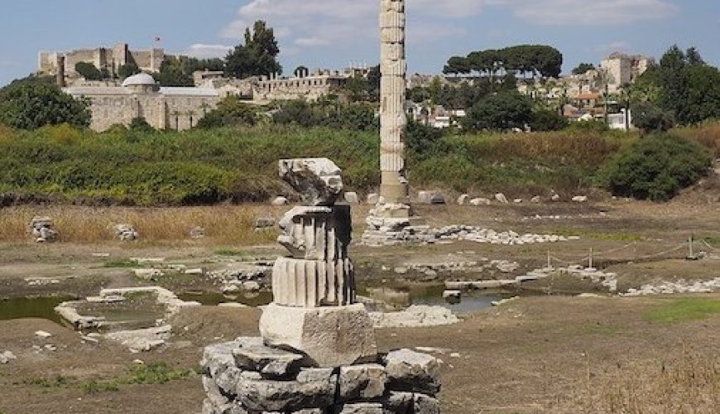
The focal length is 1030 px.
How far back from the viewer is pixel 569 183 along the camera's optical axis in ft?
152

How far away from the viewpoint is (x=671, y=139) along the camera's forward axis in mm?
44688

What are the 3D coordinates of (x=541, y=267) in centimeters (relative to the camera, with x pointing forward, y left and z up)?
(2591, -459, -154)

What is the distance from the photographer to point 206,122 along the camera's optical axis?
2753 inches

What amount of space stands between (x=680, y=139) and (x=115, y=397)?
37.2m

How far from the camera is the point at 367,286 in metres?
24.2

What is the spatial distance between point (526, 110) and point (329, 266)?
6148 cm

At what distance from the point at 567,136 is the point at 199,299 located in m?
34.7

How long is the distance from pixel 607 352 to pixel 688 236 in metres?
18.5

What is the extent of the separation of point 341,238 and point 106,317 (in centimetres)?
1201

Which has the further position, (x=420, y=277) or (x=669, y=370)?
(x=420, y=277)

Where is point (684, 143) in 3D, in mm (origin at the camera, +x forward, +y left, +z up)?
(44594, -14092, 2754)

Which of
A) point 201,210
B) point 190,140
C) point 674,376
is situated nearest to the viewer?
point 674,376

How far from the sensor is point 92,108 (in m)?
75.8

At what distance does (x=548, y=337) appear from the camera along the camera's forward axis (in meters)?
15.5

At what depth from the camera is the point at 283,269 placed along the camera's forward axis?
823cm

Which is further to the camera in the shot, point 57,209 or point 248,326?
point 57,209

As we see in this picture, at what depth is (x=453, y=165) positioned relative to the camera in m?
46.9

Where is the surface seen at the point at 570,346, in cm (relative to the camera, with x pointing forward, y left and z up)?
(1466, -301, -199)

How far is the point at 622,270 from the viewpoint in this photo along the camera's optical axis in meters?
24.5

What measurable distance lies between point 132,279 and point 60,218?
10334mm

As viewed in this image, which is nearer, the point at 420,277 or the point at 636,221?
the point at 420,277

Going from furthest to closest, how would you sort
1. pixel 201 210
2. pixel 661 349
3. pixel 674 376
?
1. pixel 201 210
2. pixel 661 349
3. pixel 674 376
